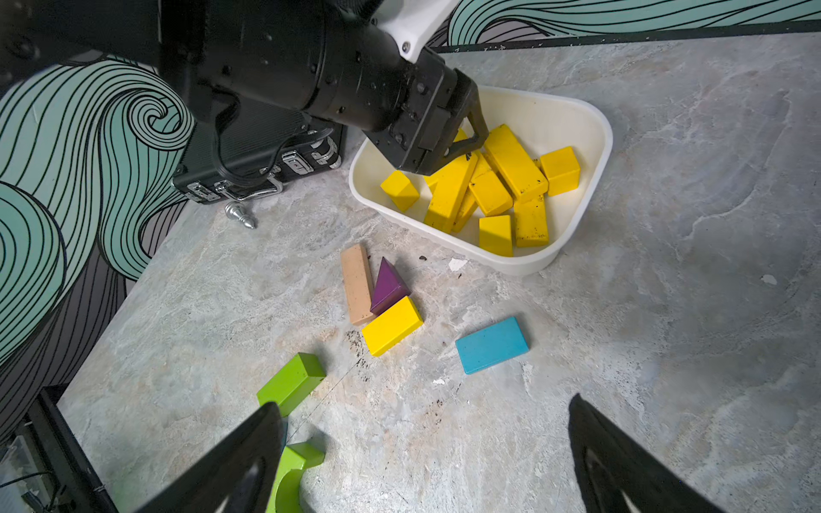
remaining TCP advance to the white tub at (545, 111) (centimetres) = 25
TCP correction for the white tub at (545, 111) (centimetres) = 12 right and 8 up
